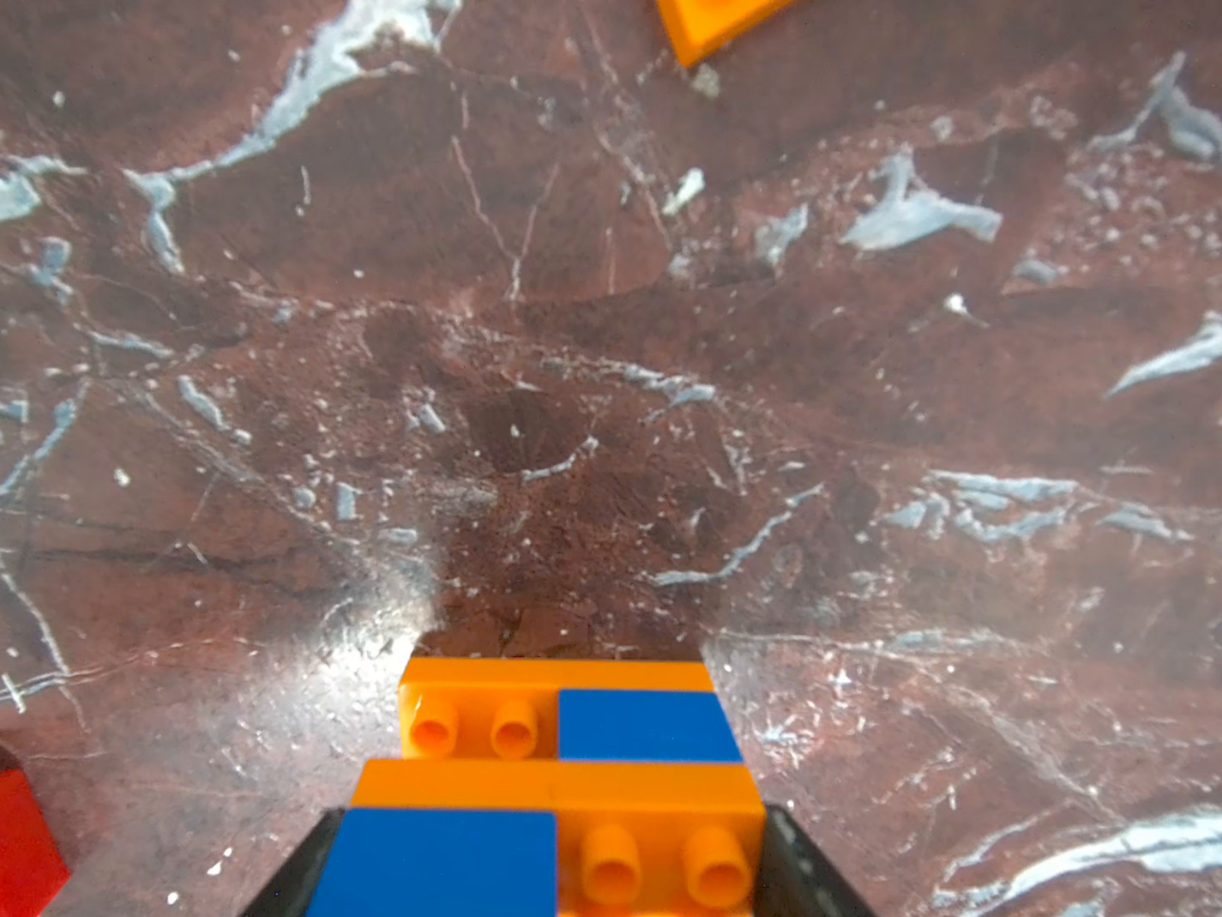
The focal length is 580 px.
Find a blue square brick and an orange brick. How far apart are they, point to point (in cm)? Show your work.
Blue square brick: pixel (429, 877), depth: about 7.4 cm
Orange brick: pixel (474, 705), depth: about 10.9 cm
Offset across the image: about 0.9 cm
Depth offset = 10.9 - 7.4 = 3.5 cm
Total distance = sqrt(offset across the image^2 + depth offset^2) = sqrt(0.9^2 + 3.5^2) = 3.6 cm
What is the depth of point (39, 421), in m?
0.111
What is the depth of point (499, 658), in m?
0.125
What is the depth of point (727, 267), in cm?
10.2
